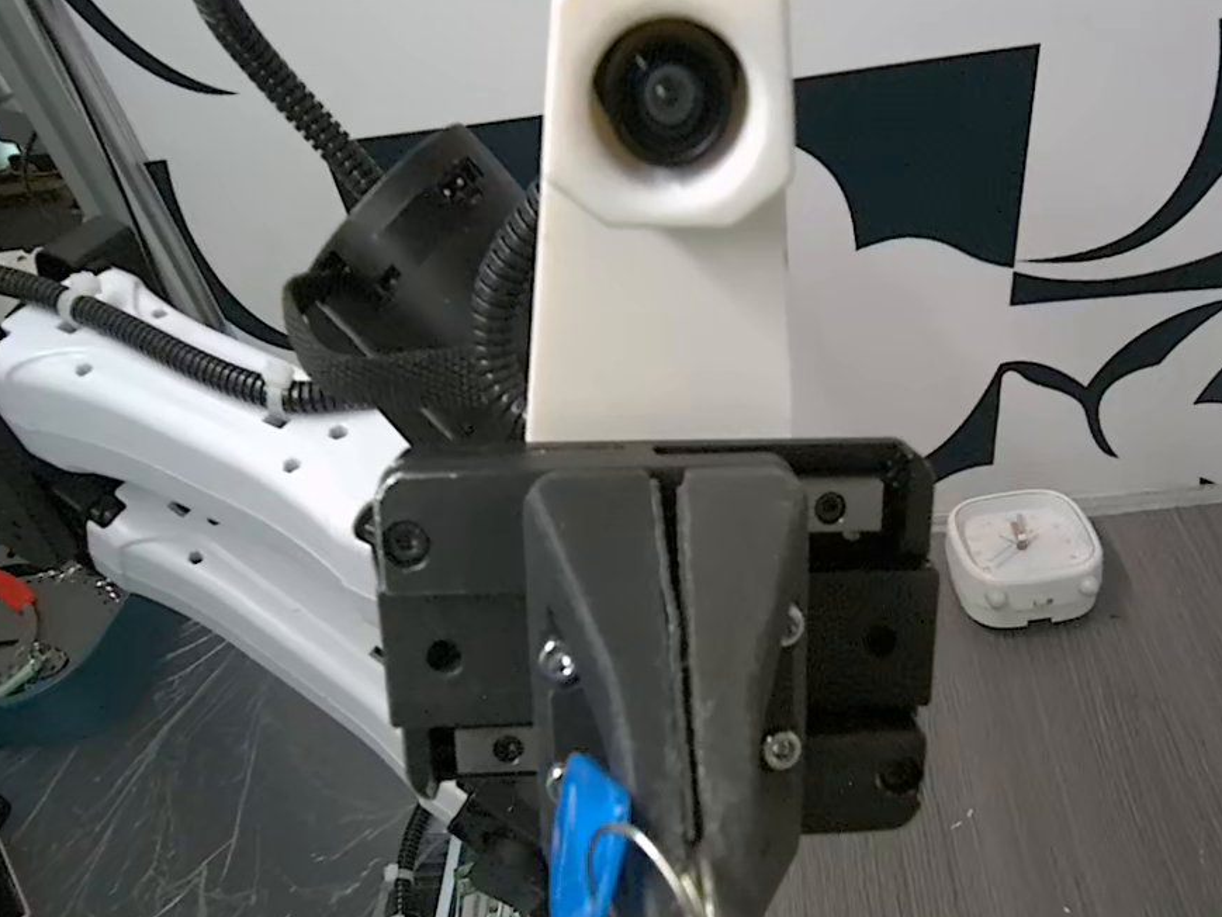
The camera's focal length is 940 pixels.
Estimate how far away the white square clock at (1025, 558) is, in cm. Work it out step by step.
Physical size ≈ 8.9 cm
Edge pixels: (1015, 491), (1035, 620)
Apparent size = √((1035 - 1015)² + (620 - 491)²) = 131 px
Distance = focal length · physical size / apparent size = 940 · 8.9 / 131 = 63.9 cm
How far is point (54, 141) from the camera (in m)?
0.540
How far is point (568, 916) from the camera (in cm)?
11.3
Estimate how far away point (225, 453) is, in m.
0.325
